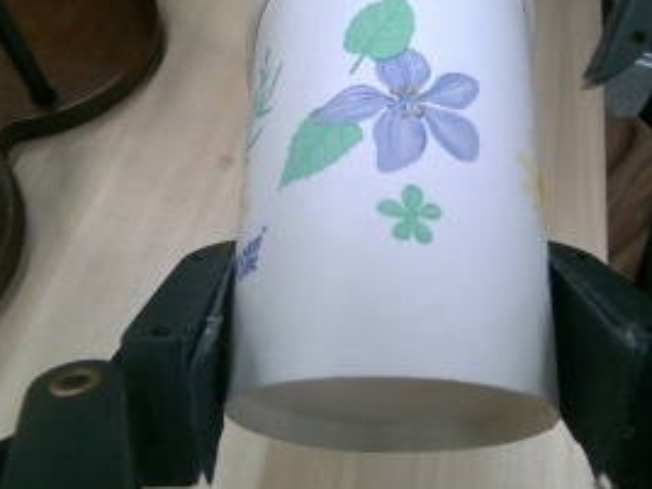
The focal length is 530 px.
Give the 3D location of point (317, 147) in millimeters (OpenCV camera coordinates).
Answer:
(-1, -13, 73)

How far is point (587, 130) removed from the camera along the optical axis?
0.231m

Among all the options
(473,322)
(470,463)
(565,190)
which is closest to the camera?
(473,322)

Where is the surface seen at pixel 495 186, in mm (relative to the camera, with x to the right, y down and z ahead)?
(23, -8, 72)

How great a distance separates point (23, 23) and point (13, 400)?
0.457ft

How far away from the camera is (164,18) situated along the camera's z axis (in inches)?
8.85

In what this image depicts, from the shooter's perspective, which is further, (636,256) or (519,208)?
(636,256)

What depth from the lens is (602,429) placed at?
6.8 centimetres

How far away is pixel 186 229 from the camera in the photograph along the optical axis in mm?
184

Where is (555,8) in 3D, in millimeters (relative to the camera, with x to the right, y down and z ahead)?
(117, -120, 265)

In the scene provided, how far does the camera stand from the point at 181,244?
0.181 metres

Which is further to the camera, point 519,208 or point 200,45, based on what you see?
point 200,45

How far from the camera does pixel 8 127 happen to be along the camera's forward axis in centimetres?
18.1

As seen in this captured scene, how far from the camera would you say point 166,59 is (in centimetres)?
21.5

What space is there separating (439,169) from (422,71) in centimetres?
1.6

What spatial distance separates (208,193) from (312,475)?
0.332 feet

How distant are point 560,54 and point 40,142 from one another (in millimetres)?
230

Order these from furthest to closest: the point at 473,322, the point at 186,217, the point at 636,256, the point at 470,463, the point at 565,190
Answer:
1. the point at 636,256
2. the point at 565,190
3. the point at 186,217
4. the point at 470,463
5. the point at 473,322

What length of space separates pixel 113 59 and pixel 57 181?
0.168 feet

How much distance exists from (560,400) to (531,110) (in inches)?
1.82

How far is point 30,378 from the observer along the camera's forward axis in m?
0.156

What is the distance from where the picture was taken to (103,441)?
0.052 meters
